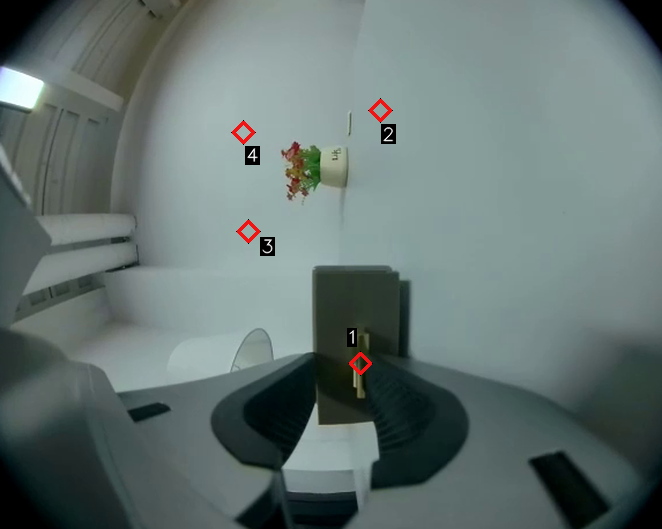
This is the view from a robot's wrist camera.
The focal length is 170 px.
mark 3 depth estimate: 937 mm
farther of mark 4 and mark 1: mark 4
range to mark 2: 153 mm
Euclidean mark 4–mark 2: 1141 mm
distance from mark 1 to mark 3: 997 mm
